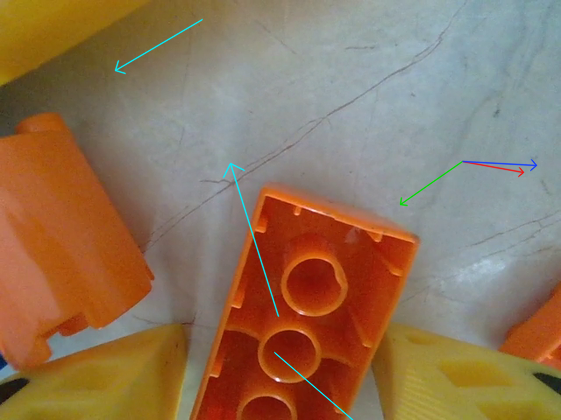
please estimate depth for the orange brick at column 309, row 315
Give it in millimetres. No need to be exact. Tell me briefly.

Roughly 69 mm.

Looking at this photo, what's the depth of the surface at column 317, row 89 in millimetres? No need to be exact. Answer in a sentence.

Its depth is about 82 mm.

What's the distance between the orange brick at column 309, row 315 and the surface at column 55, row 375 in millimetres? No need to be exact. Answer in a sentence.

I'd say 49 mm.

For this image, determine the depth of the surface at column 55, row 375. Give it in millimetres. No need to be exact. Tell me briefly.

About 64 mm.

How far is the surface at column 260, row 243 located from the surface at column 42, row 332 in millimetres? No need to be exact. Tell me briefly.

Roughly 46 mm.

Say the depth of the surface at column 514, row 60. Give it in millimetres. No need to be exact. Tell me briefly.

Estimated at 81 mm.

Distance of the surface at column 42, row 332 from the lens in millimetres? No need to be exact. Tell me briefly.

Somewhere near 63 mm.

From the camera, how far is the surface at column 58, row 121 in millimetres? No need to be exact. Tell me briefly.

74 mm, roughly.

